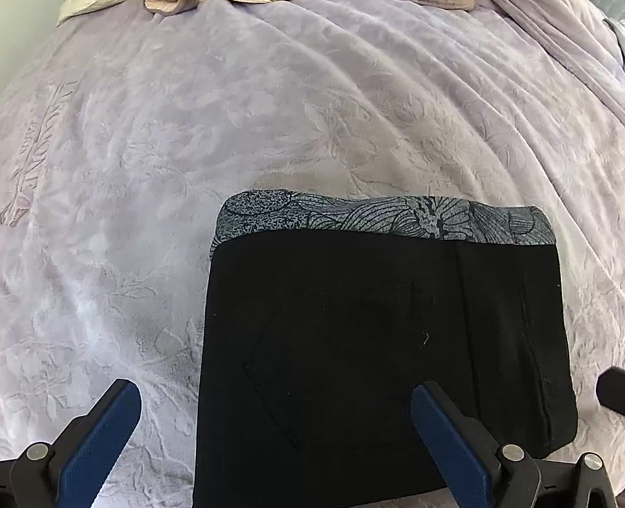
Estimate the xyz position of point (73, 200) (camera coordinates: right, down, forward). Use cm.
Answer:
(-24.1, -6.2, 26.9)

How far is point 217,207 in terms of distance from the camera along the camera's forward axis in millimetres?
280

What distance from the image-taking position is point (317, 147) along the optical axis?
318 millimetres

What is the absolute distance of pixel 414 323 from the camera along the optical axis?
21.8 centimetres

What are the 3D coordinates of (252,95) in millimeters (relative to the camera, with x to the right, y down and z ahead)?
(-62, -181, 336)

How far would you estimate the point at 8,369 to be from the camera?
0.196 meters

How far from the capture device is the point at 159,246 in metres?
0.261

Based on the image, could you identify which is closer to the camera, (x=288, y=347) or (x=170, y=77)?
(x=288, y=347)

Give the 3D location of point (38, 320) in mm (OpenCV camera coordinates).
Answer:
(-253, 56, 221)

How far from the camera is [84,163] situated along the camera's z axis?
0.285m

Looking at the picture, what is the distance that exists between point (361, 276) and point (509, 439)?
17.4 centimetres

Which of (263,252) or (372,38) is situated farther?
(372,38)

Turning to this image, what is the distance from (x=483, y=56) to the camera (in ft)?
1.385

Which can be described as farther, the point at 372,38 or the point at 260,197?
the point at 372,38

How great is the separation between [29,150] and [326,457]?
467 millimetres

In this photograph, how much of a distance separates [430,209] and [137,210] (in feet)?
0.830

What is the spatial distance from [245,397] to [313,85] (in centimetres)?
33.1

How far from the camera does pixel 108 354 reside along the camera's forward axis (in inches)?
8.68

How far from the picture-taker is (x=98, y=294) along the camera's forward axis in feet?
0.783

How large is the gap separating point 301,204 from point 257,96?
0.588 ft

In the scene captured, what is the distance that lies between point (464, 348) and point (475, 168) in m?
0.218
